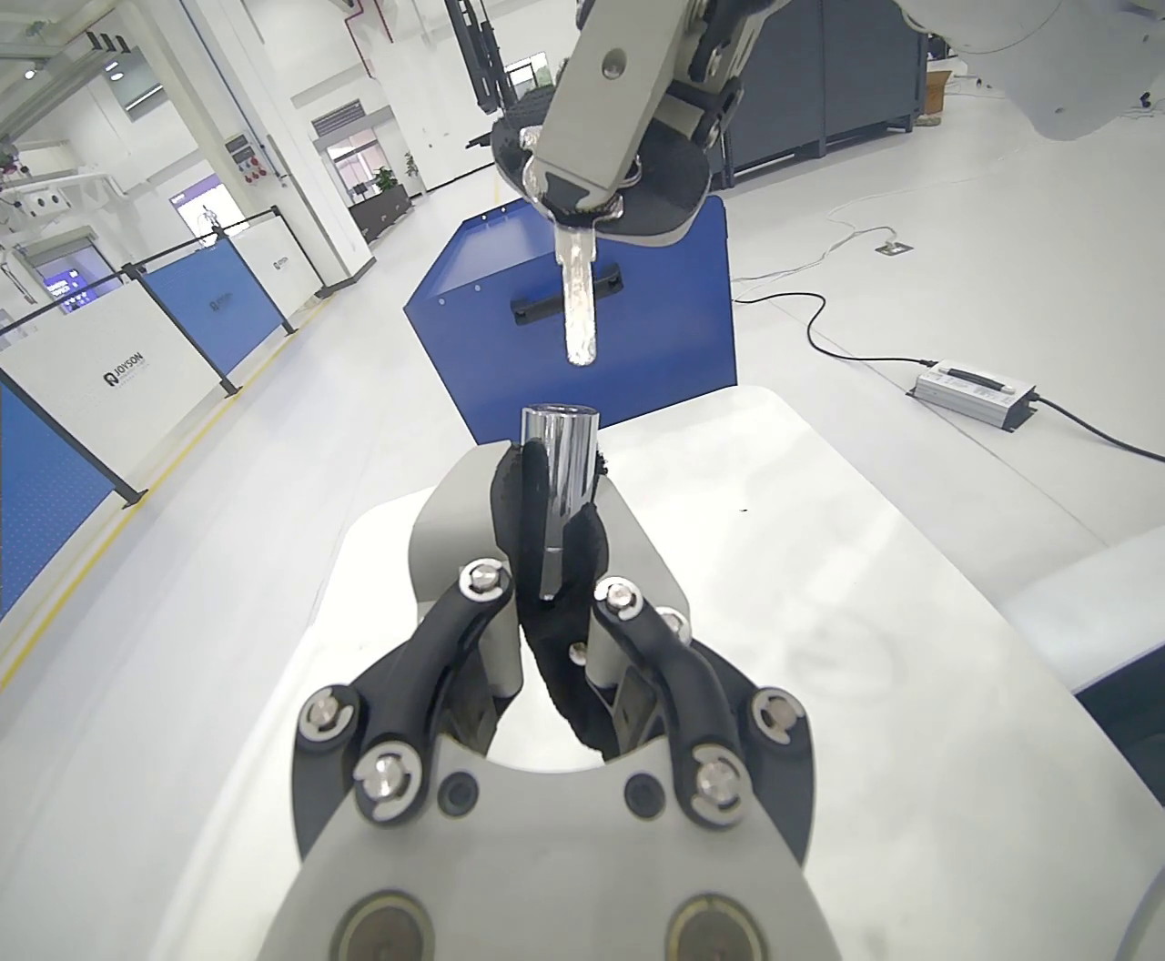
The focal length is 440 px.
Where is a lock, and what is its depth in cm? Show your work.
Position in the image: (559, 455)
Edge pixels: (549, 599), (561, 404)
Span in pixels = √((561 - 549)² + (599 - 404)²) = 195 px
Actual span ≈ 5.2 cm
Distance from the camera = focal length × actual span / span in pixels = 440 × 5.2 / 195 = 11.7 cm
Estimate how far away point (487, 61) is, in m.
2.05
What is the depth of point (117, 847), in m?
0.99
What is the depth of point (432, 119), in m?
5.83
